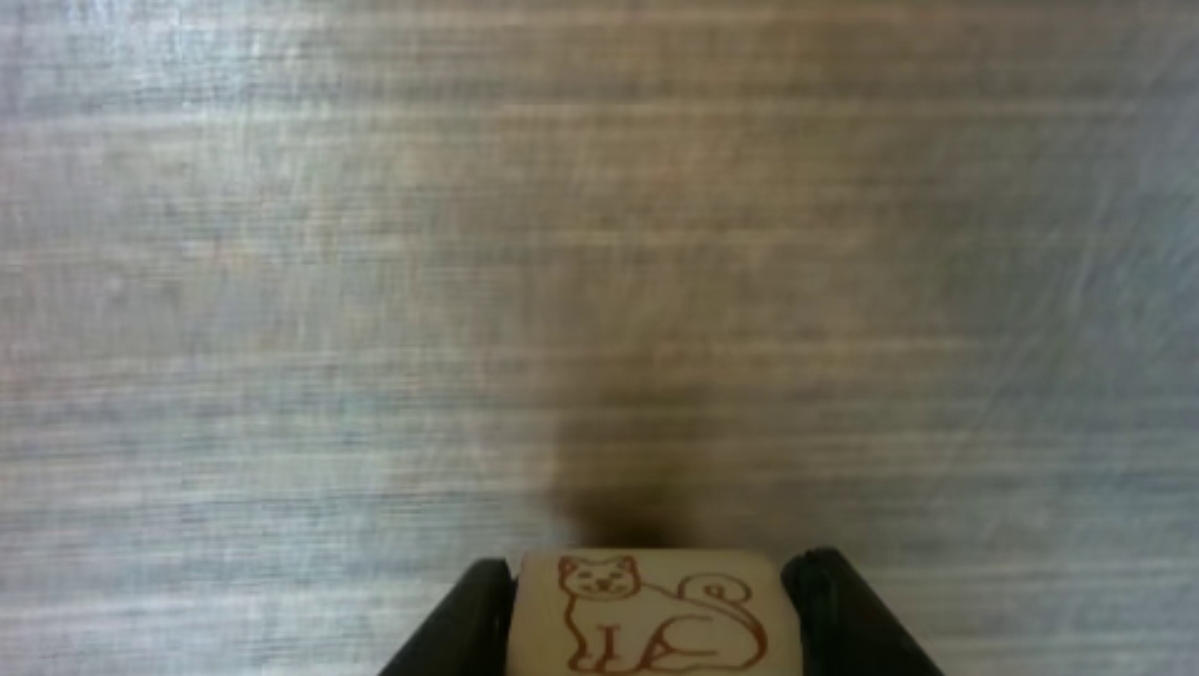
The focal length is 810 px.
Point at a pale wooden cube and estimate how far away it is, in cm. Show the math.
Pixel: (651, 659)
Endpoints: (509, 656), (801, 656)
Span in the image = 801 - 509 = 292 px
Real span ≈ 2.9 cm
Depth = focal length * real span / span in the image = 810 * 2.9 / 292 = 8.0 cm
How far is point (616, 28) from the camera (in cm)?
9.8
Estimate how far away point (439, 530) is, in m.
0.113
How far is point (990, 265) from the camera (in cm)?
10.6
